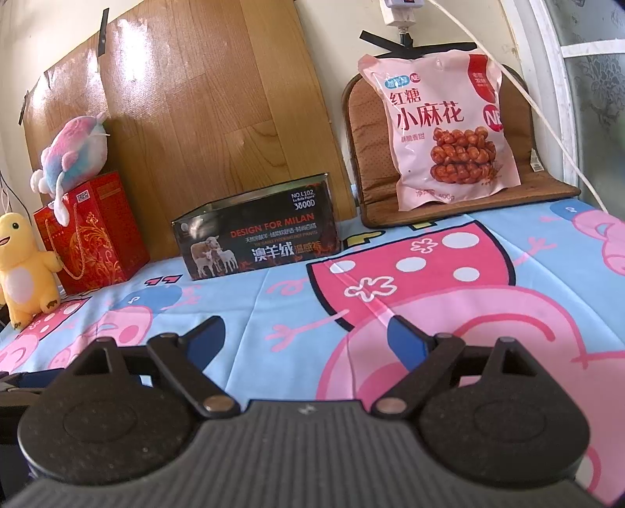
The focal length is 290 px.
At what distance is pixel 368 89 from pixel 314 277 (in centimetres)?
31.6

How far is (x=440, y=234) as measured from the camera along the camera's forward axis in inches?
11.47

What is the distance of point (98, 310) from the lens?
0.334m

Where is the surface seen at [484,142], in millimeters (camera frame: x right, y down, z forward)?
(246, -147, 323)

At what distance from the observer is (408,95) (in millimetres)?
331

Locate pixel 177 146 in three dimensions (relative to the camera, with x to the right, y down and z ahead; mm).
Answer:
(-228, -183, 458)

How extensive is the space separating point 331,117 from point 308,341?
37.4 centimetres

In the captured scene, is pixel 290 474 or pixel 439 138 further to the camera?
pixel 439 138

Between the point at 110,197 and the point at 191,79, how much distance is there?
0.828ft

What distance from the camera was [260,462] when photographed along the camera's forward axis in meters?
0.040

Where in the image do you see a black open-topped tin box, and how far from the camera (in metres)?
[258, 231], 0.323 metres

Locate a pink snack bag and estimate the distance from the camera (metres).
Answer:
[449,129], 0.326 metres

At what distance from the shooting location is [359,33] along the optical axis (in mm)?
375

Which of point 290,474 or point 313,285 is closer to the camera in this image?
point 290,474

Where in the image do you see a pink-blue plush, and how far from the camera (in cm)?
[74,152], 34.8 cm

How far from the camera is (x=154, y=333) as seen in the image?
0.820 feet

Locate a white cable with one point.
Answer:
[535, 107]

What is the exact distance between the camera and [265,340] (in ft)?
0.678

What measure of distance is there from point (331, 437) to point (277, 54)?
48.2 cm

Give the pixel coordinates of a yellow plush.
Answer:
(24, 270)

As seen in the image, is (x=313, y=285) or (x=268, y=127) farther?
(x=268, y=127)

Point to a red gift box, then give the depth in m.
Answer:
(94, 235), 0.413 m

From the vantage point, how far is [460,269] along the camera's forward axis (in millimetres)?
219
